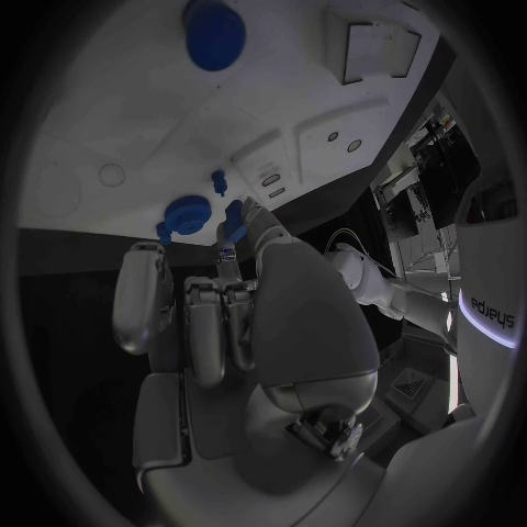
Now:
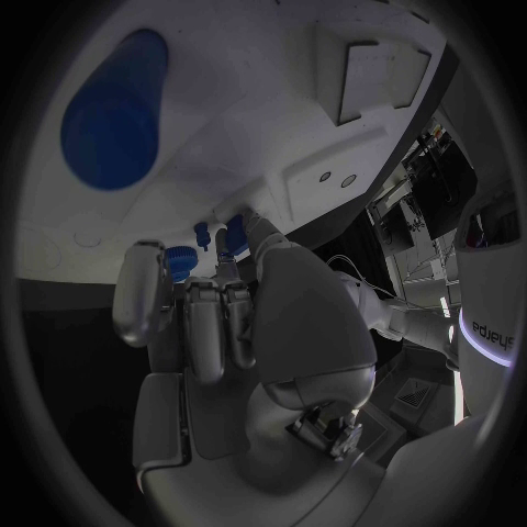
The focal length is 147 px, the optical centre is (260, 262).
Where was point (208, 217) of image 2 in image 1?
[225, 165]
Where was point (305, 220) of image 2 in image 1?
[313, 184]
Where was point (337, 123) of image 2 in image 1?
[343, 82]
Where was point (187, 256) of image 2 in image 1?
[201, 206]
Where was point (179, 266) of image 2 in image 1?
[193, 215]
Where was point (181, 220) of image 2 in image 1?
[201, 165]
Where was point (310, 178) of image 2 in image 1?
[319, 135]
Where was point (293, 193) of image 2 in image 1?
[304, 150]
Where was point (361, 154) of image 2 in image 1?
[366, 120]
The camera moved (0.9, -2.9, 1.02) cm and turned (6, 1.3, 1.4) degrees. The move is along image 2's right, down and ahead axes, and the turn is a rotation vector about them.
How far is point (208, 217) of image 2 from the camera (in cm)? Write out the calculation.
Same point in image 1: (225, 165)
Lens distortion: too large to triangulate
Depth by eye ≈ 13.1 cm
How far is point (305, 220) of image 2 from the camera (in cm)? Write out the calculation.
Same point in image 1: (313, 184)
Lens distortion: too large to triangulate
Depth by eye ≈ 23.6 cm
